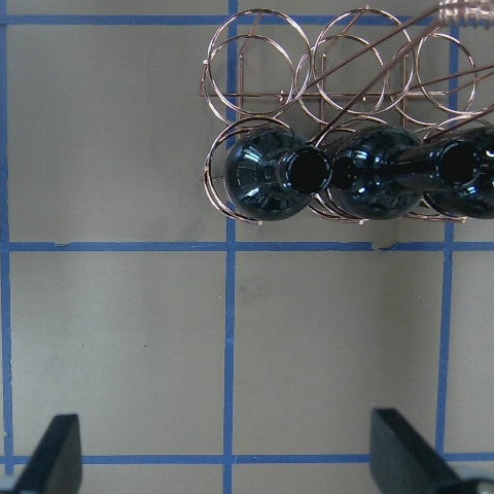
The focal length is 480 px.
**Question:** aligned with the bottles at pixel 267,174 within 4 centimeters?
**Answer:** Nope

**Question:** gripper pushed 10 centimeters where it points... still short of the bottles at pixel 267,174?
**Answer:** Yep

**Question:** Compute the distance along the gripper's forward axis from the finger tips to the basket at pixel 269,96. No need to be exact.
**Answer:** 36 centimeters

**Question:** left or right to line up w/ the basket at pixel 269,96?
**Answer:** Right

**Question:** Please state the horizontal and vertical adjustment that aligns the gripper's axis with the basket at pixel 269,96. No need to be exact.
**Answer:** 7 centimeters right; 19 centimeters up

